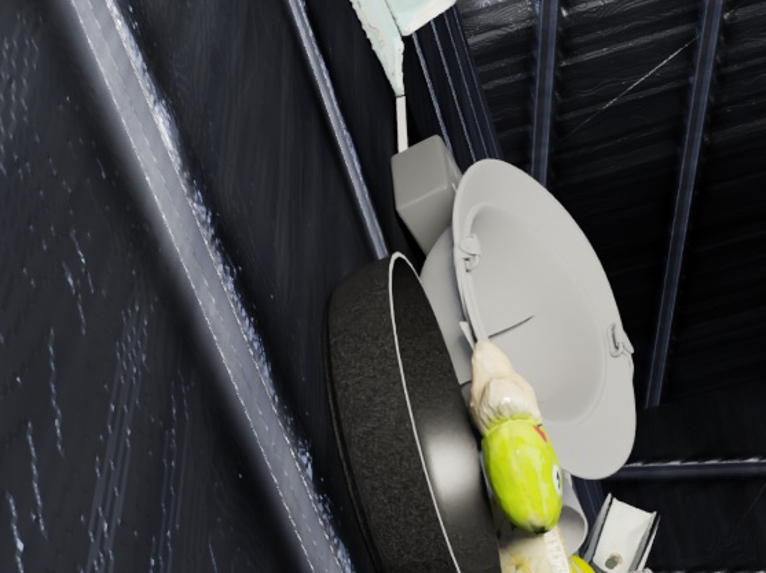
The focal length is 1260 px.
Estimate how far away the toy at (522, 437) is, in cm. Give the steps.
Edges: (484, 339), (541, 534)
Real size ≈ 12.0 cm
Size in pixels = √((541 - 484)² + (534 - 339)²) = 203 px
Depth = focal length · real size / size in pixels = 1260 · 12.0 / 203 = 74.5 cm
